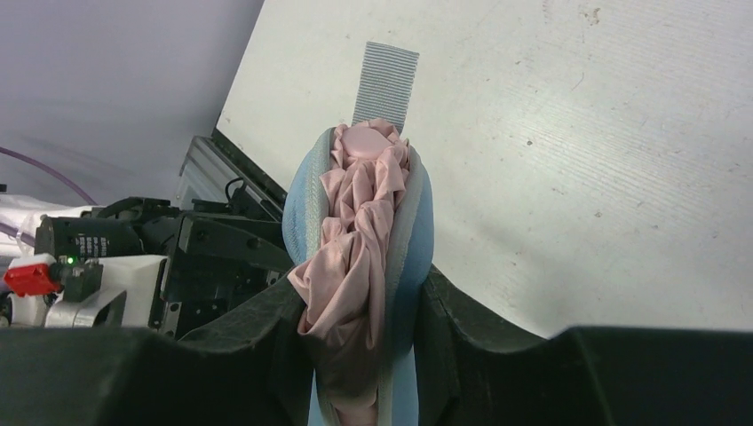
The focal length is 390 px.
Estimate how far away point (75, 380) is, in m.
0.030
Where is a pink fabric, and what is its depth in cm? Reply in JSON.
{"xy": [338, 279], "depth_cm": 10.1}
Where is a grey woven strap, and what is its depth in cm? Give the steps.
Pixel: (391, 62)
Edge pixels: (360, 82), (410, 92)
Size in pixels = sqrt((410 - 360)^2 + (92 - 82)^2) = 51 px
Physical size ≈ 2.0 cm
Depth = focal length * physical size / size in pixels = 390 * 2.0 / 51 = 15.3 cm
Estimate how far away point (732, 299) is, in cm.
28.9
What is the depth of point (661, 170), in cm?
31.9
